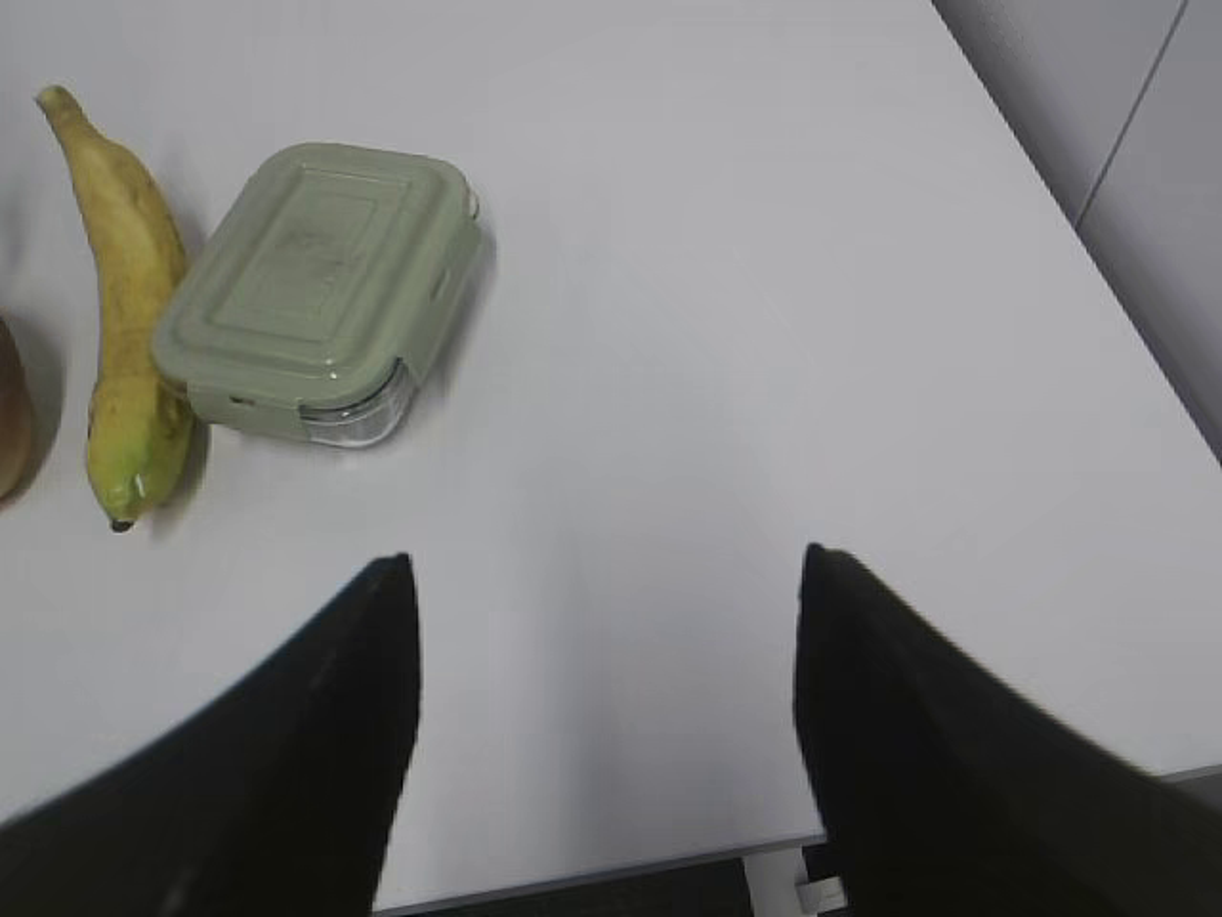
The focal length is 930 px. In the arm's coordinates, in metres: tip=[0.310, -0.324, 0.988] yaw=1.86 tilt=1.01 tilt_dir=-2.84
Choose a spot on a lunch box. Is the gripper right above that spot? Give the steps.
Lunch box: pixel (316, 285)
Going straight down, the gripper lands at: (609, 879)
Error right in the image ≈ -0.115 m
Error up in the image ≈ 0.210 m
Image right, in the arm's axes = (cos(yaw), sin(yaw)) = (cos(1.86), sin(1.86)) = (-0.285, 0.958)
Image up, in the arm's axes = (-sin(yaw), cos(yaw)) = (-0.958, -0.285)
Move = error right × image right + error up × image up = -0.115 × (-0.285, 0.958) + 0.210 × (-0.958, -0.285) = (-0.168, -0.170) m
Goal = tip + move = (0.310, -0.324) + (-0.168, -0.170) = (0.142, -0.494) m
Length of the move = √((-0.168)² + (-0.170)²) = 0.239 m
Lined up (within 0.02 m)? 0.239 ≥ 0.02, so no
